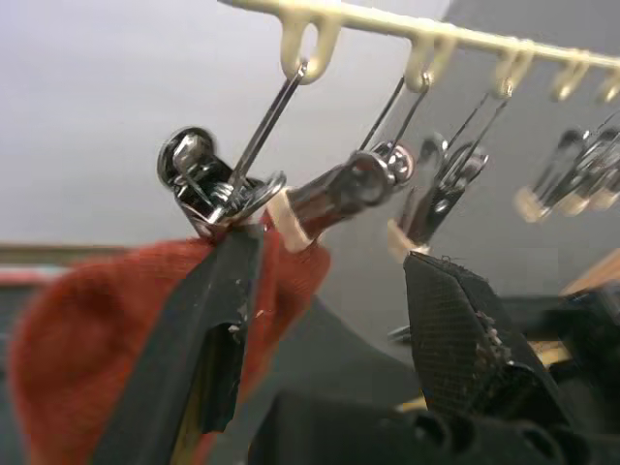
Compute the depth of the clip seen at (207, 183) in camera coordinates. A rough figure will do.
~10 cm
